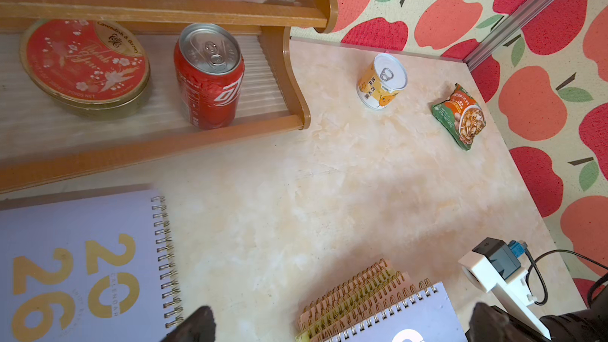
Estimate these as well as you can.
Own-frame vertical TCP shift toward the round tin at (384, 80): up
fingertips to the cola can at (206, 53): 9.7 inches
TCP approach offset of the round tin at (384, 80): 15.6 inches
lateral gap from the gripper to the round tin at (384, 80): right 3.2 inches
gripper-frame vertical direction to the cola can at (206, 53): up
